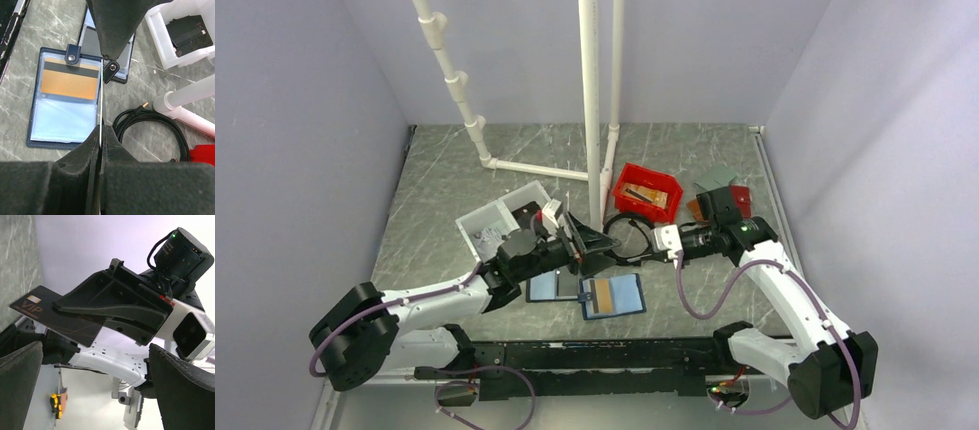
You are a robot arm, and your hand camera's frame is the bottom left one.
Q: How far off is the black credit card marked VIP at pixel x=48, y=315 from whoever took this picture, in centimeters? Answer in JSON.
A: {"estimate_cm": 18.8}
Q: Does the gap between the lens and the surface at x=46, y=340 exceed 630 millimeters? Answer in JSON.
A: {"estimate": false}
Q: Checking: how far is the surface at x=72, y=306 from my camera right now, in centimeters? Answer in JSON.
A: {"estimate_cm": 19.9}
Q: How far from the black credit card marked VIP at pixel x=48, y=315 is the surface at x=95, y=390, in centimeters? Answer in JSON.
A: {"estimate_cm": 102.5}
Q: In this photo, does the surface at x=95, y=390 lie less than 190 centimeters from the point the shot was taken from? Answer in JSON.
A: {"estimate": true}
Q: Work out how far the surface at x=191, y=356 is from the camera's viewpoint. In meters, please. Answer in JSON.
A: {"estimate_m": 0.215}
